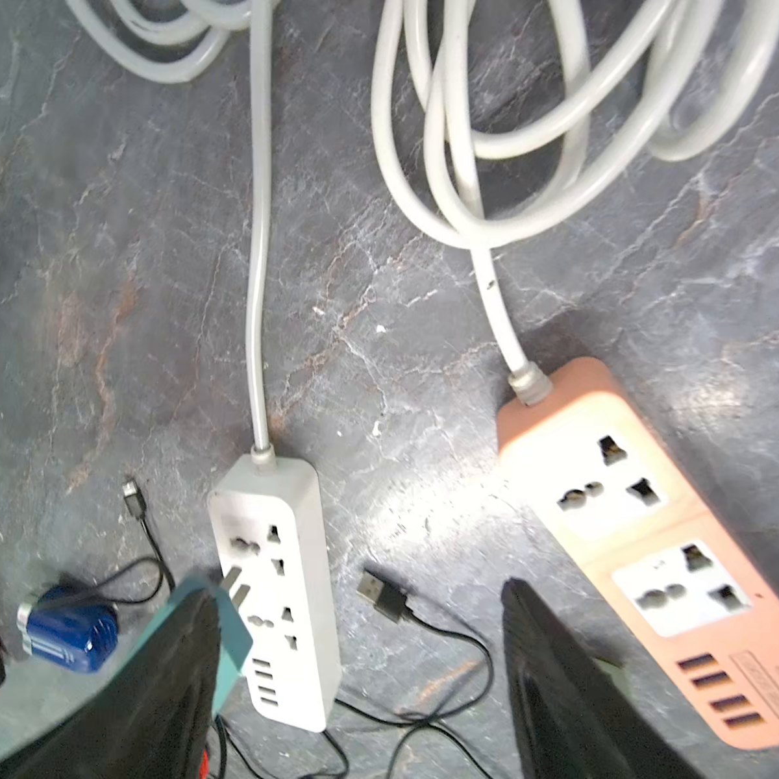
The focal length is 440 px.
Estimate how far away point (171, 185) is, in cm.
20.3
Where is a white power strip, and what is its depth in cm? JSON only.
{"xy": [264, 504], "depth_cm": 21.2}
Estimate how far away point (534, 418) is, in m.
0.162
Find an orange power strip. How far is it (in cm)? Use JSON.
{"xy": [606, 488], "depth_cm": 15.8}
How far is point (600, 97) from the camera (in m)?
0.124
